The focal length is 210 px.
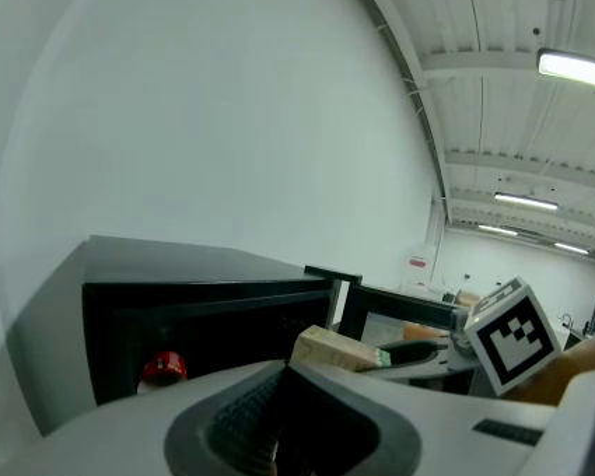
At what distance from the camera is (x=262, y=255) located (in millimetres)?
690

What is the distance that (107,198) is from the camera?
338 millimetres

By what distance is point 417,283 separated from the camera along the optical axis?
7.332ft

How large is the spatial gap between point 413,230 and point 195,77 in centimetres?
257.0

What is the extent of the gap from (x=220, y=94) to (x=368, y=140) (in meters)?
0.954

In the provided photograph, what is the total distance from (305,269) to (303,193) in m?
0.472

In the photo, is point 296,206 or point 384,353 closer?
point 384,353

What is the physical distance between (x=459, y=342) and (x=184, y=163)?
0.589 meters

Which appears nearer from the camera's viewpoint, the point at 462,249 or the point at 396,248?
the point at 396,248

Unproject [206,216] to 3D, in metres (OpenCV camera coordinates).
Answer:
(-0.237, -0.060, 0.524)

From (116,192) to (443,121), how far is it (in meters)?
3.318

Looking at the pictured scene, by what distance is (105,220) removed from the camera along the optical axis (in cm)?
34.0

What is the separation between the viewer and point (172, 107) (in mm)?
411

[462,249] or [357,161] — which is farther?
[462,249]

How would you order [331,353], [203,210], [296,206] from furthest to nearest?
[296,206] > [203,210] > [331,353]

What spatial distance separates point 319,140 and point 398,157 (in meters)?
1.126

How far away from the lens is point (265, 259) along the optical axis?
18.16 inches

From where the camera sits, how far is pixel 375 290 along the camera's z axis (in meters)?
0.338

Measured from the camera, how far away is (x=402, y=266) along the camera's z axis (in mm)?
2295

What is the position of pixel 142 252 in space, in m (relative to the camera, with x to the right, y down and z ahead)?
(-0.218, 0.017, 0.252)

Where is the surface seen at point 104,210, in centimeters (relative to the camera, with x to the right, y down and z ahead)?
(-39.2, -6.5, 33.6)

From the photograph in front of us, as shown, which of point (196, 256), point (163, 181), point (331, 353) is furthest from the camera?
point (163, 181)

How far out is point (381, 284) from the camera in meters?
1.769
